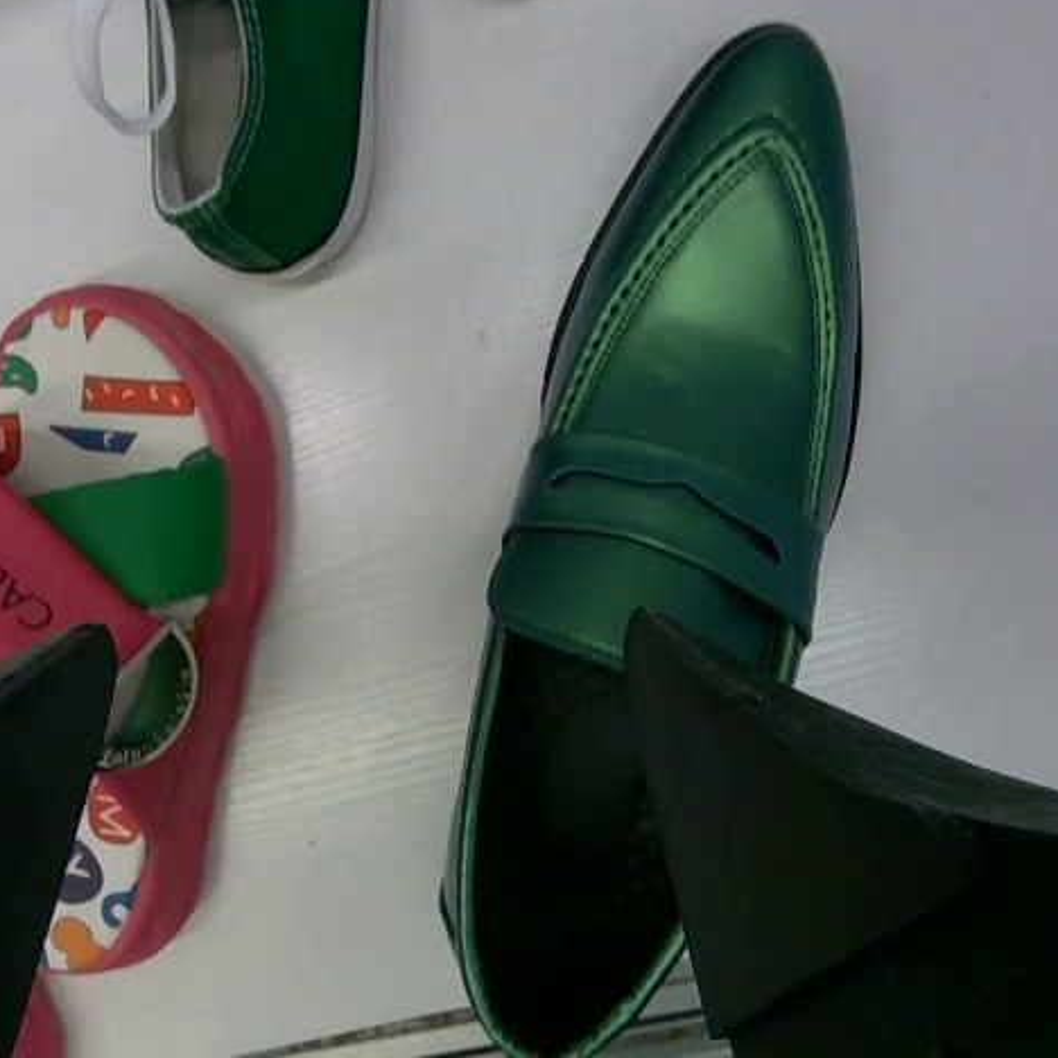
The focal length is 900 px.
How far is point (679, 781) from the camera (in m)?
0.122
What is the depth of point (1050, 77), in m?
0.278
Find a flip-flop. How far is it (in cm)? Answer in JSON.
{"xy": [109, 503], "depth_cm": 28.2}
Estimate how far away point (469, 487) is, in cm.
32.1
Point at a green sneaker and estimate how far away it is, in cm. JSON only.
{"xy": [261, 57], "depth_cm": 26.4}
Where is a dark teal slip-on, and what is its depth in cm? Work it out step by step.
Pixel: (681, 482)
Edges: (513, 504), (814, 584)
Size in pixels = sqrt((814 - 513)^2 + (584 - 504)^2) = 311 px
Real size: about 8.5 cm
Depth = focal length * real size / size in pixels = 900 * 8.5 / 311 = 24.6 cm
